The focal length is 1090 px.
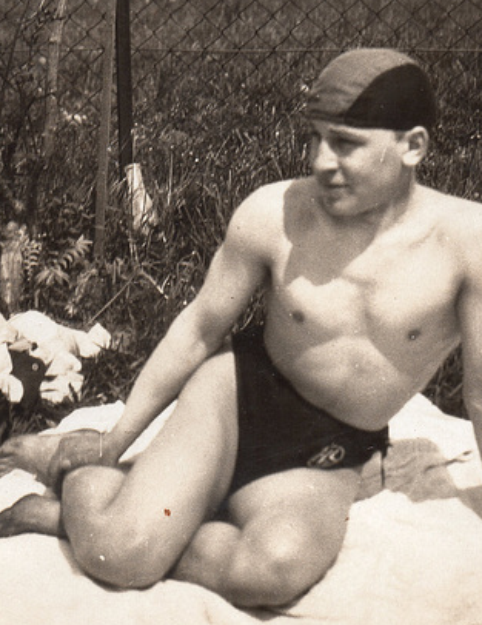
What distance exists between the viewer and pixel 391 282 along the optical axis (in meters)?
1.76

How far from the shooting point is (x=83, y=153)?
9.09ft

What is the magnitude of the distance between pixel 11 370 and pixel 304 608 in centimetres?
89

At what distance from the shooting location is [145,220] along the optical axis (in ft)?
8.63

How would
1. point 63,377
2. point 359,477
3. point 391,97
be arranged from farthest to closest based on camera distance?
point 63,377
point 359,477
point 391,97

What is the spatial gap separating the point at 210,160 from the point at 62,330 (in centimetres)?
56

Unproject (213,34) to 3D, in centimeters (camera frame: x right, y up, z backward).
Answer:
(-9, 87, -339)

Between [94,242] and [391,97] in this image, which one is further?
[94,242]

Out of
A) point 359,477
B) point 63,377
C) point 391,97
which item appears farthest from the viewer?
point 63,377

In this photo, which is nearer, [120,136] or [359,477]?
[359,477]

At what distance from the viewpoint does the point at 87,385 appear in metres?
2.44

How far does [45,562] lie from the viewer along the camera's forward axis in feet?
6.10

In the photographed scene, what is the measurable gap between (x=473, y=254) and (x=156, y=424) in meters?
0.86

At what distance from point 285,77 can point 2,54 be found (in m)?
0.81

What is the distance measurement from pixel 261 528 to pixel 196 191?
1042mm

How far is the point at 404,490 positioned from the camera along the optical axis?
206 cm

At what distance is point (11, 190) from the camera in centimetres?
263

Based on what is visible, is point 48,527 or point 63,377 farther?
point 63,377

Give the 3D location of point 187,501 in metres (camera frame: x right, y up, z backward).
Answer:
(-0.09, -0.31, -1.80)

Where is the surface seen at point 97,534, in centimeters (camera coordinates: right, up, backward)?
(-23, -36, -179)

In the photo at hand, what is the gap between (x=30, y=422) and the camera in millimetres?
2359

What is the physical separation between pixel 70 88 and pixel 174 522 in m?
1.73

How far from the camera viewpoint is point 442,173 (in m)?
2.52
